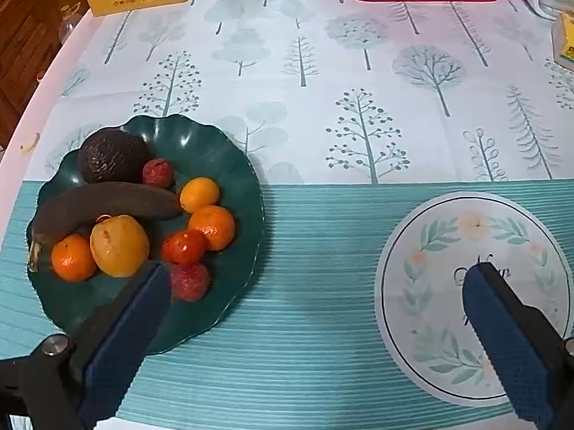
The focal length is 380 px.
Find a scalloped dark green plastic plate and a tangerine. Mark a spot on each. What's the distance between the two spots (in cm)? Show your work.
Scalloped dark green plastic plate: at (196, 149), depth ≈ 35.9 cm
Tangerine: at (213, 222), depth ≈ 29.4 cm
Offset in the image plane ≈ 7.0 cm
Depth offset = 35.9 - 29.4 = 6.5 cm
Distance = √(offset in the image plane² + depth offset²) = √(7.0² + 6.5²) = 9.6 cm
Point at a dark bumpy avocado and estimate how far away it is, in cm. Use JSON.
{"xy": [113, 154], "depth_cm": 31.1}
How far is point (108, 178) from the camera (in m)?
0.307
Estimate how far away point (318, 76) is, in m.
0.438
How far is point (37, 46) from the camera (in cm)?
118.9
